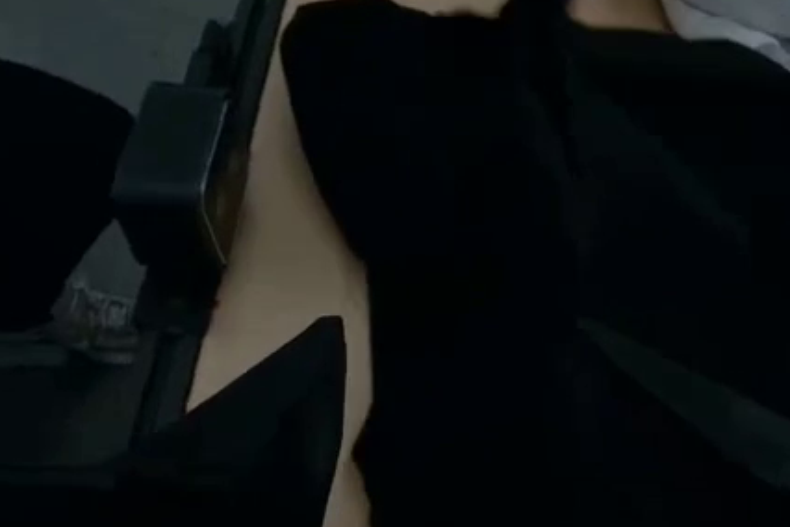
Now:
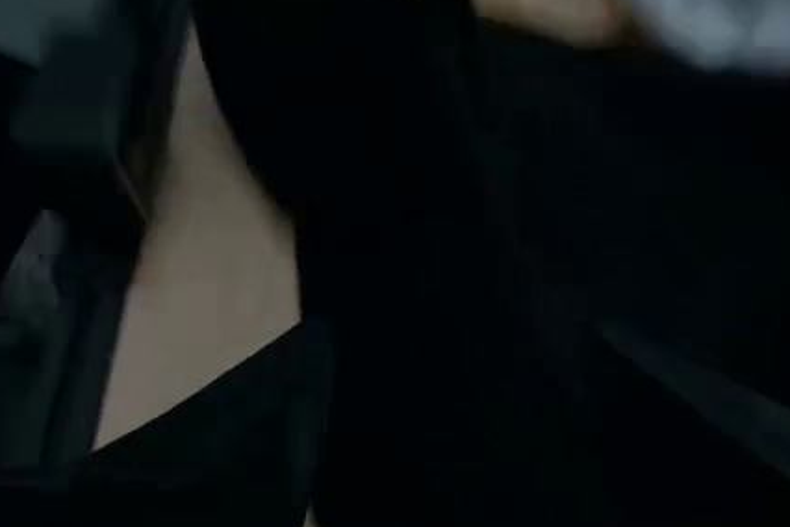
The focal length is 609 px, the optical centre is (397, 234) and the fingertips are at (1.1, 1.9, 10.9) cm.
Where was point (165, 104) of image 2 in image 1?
[247, 151]
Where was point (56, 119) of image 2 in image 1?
[152, 173]
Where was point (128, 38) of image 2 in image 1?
[221, 100]
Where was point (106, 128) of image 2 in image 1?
[197, 184]
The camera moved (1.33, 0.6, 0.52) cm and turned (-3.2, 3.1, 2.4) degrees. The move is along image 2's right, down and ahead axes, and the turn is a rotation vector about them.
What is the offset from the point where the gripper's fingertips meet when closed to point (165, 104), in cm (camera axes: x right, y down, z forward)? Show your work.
In image 1: (247, 151)
Lens distortion: small
Corrected for the turn = (247, 151) rotated by (3.2, -3.1, -2.4) degrees = (206, 122)
Parallax in x = 206 - 165 = 41 px
Pixels from centre = 206 - 397 = -191 px
Depth = (focal length * move right - pixels from centre * move ahead) / parallax = (609 * 1.33 - (-191) * 0.52) / 41 = (809.97 - (-99.32)) / 41 = 909.29 / 41 = 22.2 cm
Right of the camera = (x - centre x) * depth / focal length = (165 - 397) * 22.2 / 609 = -8.5 cm
Down from the camera = (y - centre y) * depth / focal length = (104 - 234) * 22.2 / 609 = -4.7 cm
From the fingertips = (right, down, depth) - fingertips = (-8.5, -4.7, 22.2) - (1.1, 1.9, 10.9) = (-9.6, -6.6, 11.3) cm
Between the fingers? no
